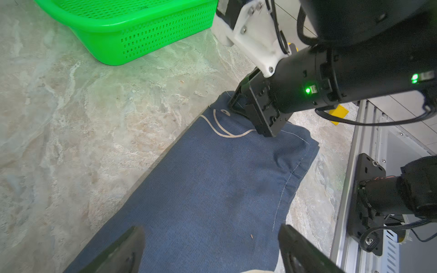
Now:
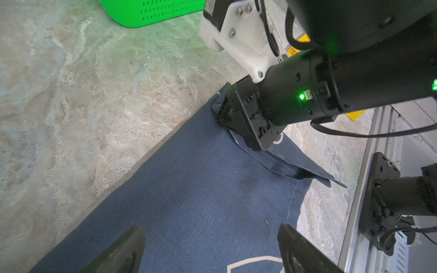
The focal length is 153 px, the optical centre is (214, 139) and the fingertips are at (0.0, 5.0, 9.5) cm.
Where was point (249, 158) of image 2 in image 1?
[234, 175]
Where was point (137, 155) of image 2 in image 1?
[127, 185]
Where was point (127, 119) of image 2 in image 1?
[116, 152]
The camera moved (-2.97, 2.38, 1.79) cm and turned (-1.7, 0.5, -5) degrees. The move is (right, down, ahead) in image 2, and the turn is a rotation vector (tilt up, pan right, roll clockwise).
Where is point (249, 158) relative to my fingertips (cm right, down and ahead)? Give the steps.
Match in image 1: (234, 175)
Lens distortion: small
With the camera's turn undone = (234, 175) rotated by (1.7, -0.5, 5) degrees = (230, 172)
Parallax in x = 230 - 249 = -19 px
Pixels from centre = 230 - 214 = 16 px
Depth = (focal length * move right - pixels from centre * move ahead) / parallax = (153 * (-2.97) - 16 * 1.79) / (-19) = (-454.41 - 28.64) / (-19) = -483.05 / (-19) = 25.4 cm
Right of the camera: about 5.9 cm
Down from the camera: about 2.9 cm
Offset = (right, down, depth) - fingertips = (5.9, 2.9, 25.4) - (0.0, 5.0, 9.5) = (5.9, -2.1, 15.9) cm
Is that point where the fingertips would close? no
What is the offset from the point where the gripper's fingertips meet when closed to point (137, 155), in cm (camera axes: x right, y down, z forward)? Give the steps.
Match in image 1: (127, 185)
Lens distortion: small, but non-square pixels can throw off triangulation
Estimated depth: about 19.6 cm
Right of the camera: about -9.8 cm
Down from the camera: about 1.8 cm
Offset = (right, down, depth) - fingertips = (-9.8, 1.8, 19.6) - (0.0, 5.0, 9.5) = (-9.8, -3.2, 10.1) cm
Is that point where the fingertips would close? no
